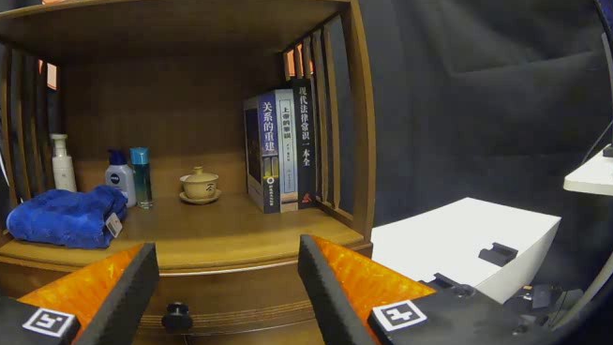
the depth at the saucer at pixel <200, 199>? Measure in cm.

From the viewpoint of this photo, the saucer at pixel <200, 199> is 62.4 cm away.

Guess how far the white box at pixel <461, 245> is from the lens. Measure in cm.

Looking through the camera, the white box at pixel <461, 245> is about 64.2 cm away.

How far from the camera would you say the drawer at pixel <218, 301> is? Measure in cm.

The drawer at pixel <218, 301> lies at roughly 38.2 cm from the camera.

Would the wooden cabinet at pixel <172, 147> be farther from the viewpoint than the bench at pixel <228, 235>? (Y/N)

Y.

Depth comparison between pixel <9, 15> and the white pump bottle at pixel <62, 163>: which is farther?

Ranking pixel <9, 15> and the white pump bottle at pixel <62, 163> by depth, the farther comes out as the white pump bottle at pixel <62, 163>.

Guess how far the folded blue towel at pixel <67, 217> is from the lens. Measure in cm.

Along the camera's viewing axis, the folded blue towel at pixel <67, 217> is 34.3 cm out.

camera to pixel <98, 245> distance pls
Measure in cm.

The estimated depth of pixel <98, 245> from the camera is 35.5 cm.

